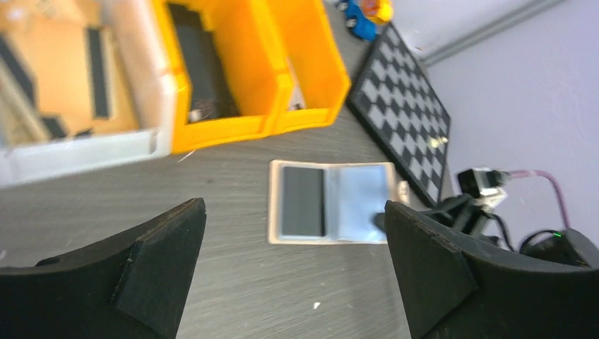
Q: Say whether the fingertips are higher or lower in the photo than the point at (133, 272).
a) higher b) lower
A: a
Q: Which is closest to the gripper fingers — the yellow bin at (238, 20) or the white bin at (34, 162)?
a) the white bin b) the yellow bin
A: a
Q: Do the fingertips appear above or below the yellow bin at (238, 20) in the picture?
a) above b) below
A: b
